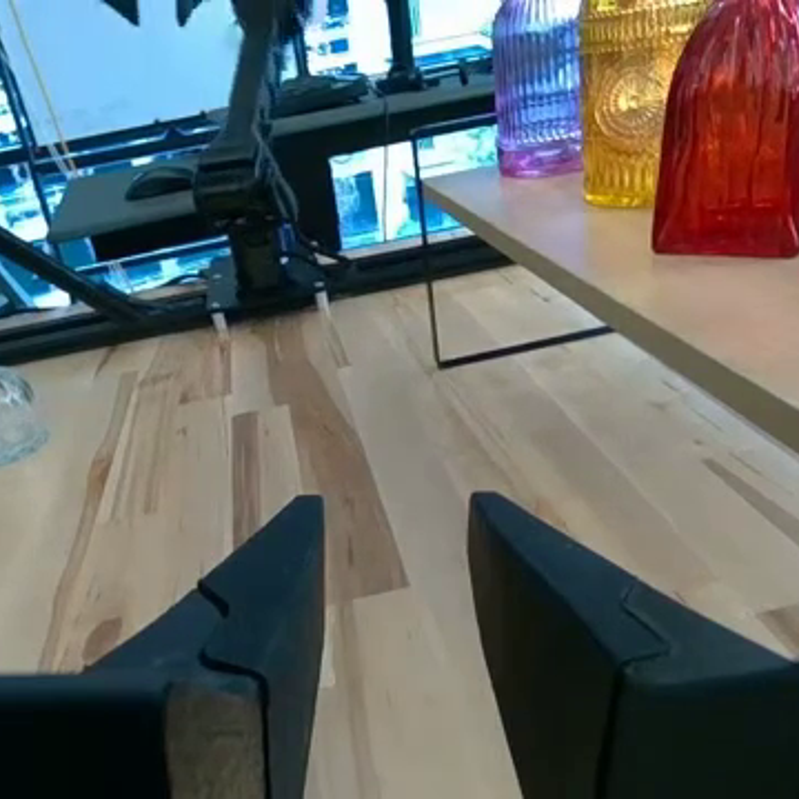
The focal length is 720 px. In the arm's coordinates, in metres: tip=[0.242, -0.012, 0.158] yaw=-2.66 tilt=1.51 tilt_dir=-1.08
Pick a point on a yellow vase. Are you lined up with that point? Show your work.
Yellow vase: pixel (620, 114)
Spot straight below the gripper: below the picture
Gap right in the picture: about 0.132 m
Gap up in the picture: about 0.279 m
Picture right, in the arm's axes = (cos(yaw), sin(yaw)) = (cos(-2.66), sin(-2.66)) = (-0.886, -0.463)
Picture up, in the arm's axes = (-sin(yaw), cos(yaw)) = (0.463, -0.886)
Move = gap right * picture right + gap up * picture up = 0.132 * (-0.886, -0.463) + 0.279 * (0.463, -0.886) = (0.012, -0.308) m
New position = tip + move = (0.242, -0.012) + (0.012, -0.308) = (0.254, -0.320) m
Length of the move = sqrt(0.012^2 + (-0.308)^2) = 0.308 m
Lined up (within 0.02 m)? 0.308 >= 0.02, so no
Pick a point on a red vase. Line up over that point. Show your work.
Red vase: pixel (749, 92)
Spot straight below the gripper: below the picture
Gap right in the picture: about 0.140 m
Gap up in the picture: about 0.177 m
Picture right, in the arm's axes = (cos(yaw), sin(yaw)) = (cos(-2.66), sin(-2.66)) = (-0.886, -0.463)
Picture up, in the arm's axes = (-sin(yaw), cos(yaw)) = (0.463, -0.886)
Move = gap right * picture right + gap up * picture up = 0.140 * (-0.886, -0.463) + 0.177 * (0.463, -0.886) = (-0.042, -0.222) m
New position = tip + move = (0.242, -0.012) + (-0.042, -0.222) = (0.200, -0.234) m
Length of the move = sqrt((-0.042)^2 + (-0.222)^2) = 0.226 m
Lined up to begin with (within 0.02 m)? 0.226 >= 0.02, so no
